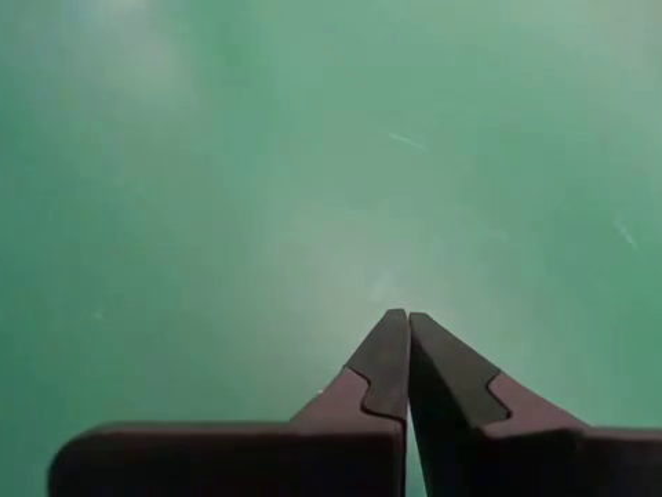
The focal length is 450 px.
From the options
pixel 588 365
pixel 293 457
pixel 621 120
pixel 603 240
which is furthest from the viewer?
pixel 621 120

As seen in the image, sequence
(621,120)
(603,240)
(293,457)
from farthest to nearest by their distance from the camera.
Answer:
(621,120), (603,240), (293,457)

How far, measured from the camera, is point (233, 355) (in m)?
0.17

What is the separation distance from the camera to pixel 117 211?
19.3cm

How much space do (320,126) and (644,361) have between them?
16.5 cm

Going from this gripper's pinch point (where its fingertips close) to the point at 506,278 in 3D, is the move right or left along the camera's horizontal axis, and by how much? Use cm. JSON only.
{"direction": "right", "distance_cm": 5.0}

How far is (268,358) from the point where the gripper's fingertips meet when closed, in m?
0.07

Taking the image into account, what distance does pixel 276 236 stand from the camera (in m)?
0.18

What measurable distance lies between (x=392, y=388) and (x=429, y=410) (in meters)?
0.02

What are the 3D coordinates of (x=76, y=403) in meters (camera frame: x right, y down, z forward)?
(-0.088, 0.054, 0.161)

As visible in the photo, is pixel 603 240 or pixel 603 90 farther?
pixel 603 90

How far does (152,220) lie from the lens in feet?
0.62

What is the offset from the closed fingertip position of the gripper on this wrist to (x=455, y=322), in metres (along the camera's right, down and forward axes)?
(0.028, 0.009, 0.059)

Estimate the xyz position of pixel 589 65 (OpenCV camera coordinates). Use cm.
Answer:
(13.4, -9.5, 21.9)

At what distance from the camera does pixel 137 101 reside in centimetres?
21.8

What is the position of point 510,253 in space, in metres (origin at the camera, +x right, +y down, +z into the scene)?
(0.074, 0.002, 0.177)

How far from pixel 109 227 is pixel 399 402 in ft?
0.54

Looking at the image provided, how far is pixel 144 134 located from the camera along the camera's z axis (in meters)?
0.21

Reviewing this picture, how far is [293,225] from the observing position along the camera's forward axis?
18.7 cm

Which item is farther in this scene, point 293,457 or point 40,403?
point 40,403

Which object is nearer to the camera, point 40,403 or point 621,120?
point 40,403

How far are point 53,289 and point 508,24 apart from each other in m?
0.25

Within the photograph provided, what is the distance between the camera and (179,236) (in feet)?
0.61

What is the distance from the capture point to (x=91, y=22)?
241 millimetres

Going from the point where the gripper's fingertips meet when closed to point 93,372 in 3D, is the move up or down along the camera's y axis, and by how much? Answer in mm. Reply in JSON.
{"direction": "down", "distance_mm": 25}

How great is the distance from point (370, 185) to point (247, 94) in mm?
77

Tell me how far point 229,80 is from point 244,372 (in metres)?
0.14
